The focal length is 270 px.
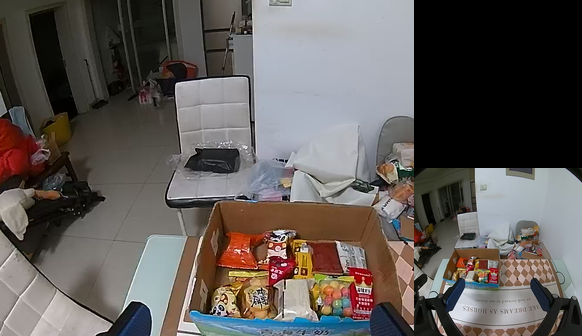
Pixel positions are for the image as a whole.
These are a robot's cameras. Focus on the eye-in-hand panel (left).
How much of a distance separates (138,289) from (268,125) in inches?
35.47

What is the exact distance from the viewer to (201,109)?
134.3 cm

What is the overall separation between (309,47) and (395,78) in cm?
37.0

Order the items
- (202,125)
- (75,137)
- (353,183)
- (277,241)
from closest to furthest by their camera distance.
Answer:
(277,241) < (353,183) < (202,125) < (75,137)

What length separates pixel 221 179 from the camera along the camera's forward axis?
48.52 inches

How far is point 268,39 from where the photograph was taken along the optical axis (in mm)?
957

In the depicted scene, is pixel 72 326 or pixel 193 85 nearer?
pixel 72 326

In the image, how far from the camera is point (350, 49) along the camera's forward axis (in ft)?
2.85

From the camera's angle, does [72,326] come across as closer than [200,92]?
Yes

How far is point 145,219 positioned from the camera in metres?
1.68

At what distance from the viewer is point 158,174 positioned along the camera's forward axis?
2.08 m

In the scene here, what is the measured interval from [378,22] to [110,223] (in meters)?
1.82

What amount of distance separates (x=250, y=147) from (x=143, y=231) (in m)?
0.81

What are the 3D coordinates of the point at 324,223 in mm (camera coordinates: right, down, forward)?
(235, 107, 496)

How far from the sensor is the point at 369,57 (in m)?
0.86

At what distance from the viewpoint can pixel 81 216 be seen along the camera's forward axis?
71.43 inches

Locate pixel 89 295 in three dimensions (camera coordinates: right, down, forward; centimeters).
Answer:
(-68.0, 64.7, 125.9)
